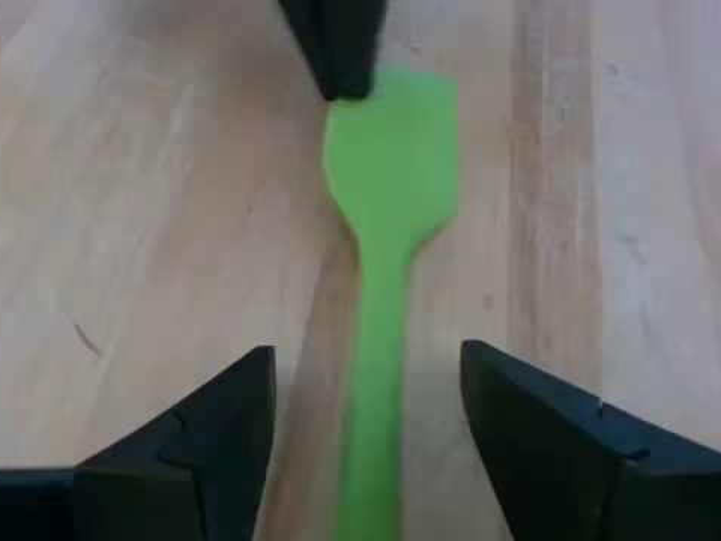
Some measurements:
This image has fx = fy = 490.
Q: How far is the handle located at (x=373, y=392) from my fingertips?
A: 0.8 cm
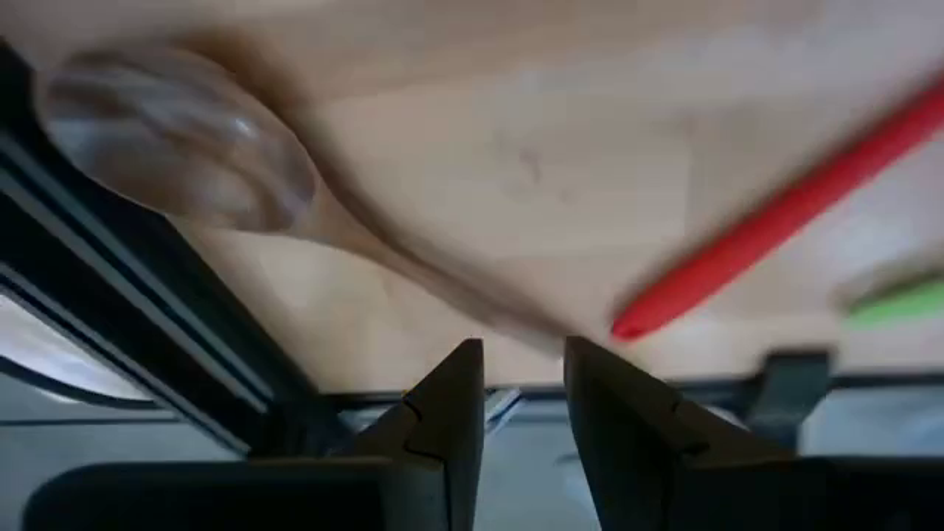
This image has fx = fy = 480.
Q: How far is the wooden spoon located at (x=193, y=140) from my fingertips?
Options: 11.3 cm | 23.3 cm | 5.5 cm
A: 11.3 cm
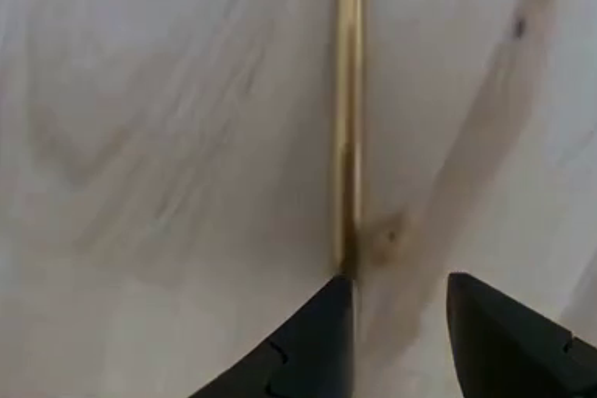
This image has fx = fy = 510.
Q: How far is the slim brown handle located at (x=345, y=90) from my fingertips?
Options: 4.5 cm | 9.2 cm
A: 4.5 cm
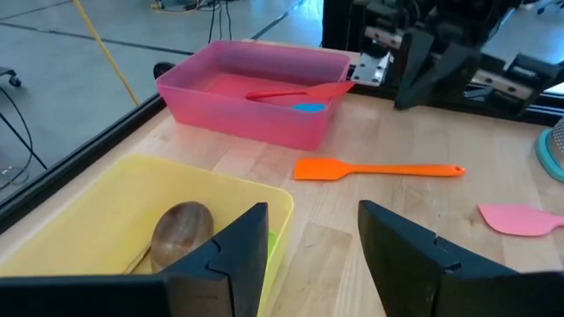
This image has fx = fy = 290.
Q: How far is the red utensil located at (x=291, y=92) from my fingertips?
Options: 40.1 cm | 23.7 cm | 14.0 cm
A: 40.1 cm
